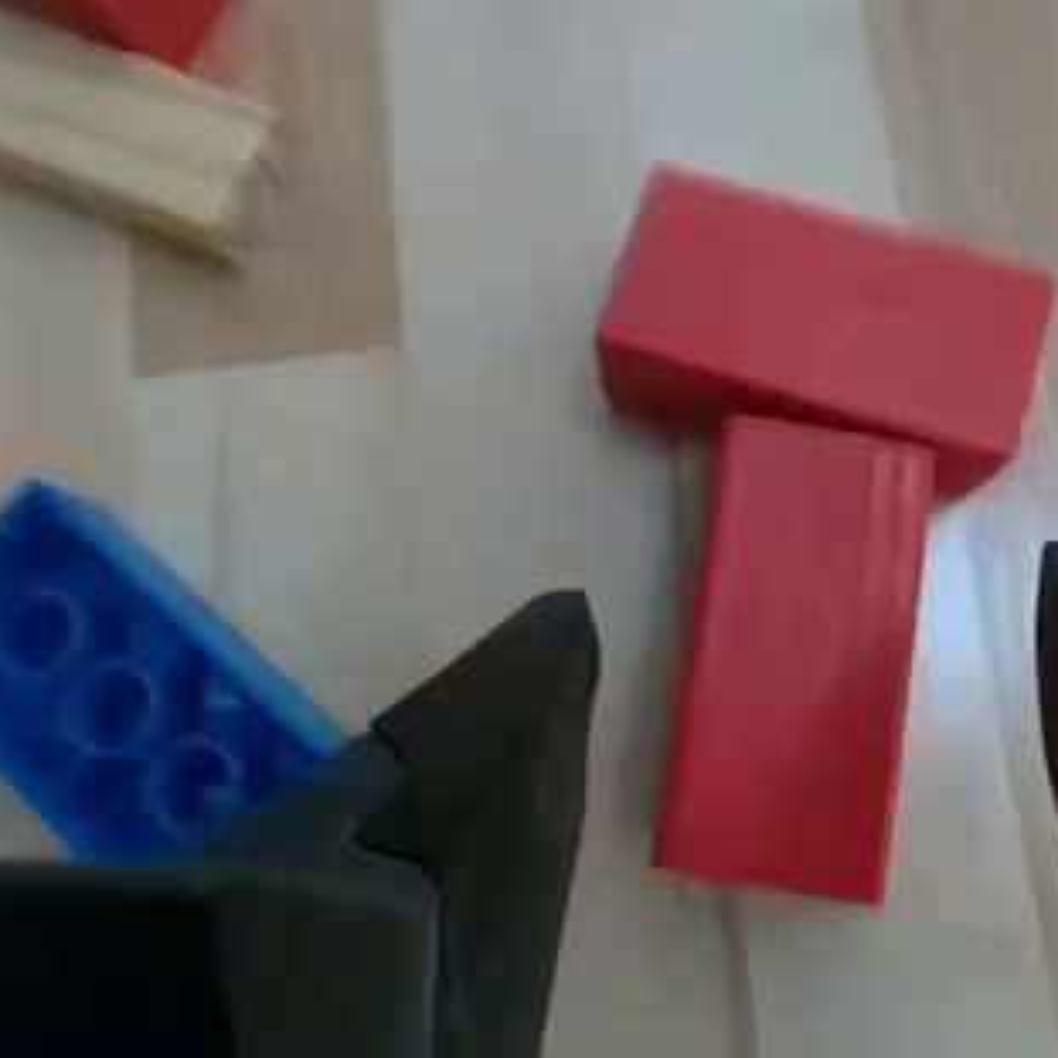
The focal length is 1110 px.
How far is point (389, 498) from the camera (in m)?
0.180
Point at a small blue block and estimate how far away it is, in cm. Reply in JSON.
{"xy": [83, 668], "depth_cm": 15.5}
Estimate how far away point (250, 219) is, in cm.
18.7
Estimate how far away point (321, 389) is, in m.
0.185
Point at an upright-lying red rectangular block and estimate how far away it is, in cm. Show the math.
Position in the image: (794, 311)
Opposite edges: (617, 283), (1028, 392)
Size in pixels = sqrt((1028 - 617)**2 + (392 - 283)**2) = 425 px
Actual size ~ 5.8 cm
Distance from the camera = focal length * actual size / size in pixels = 1110 * 5.8 / 425 = 15.1 cm
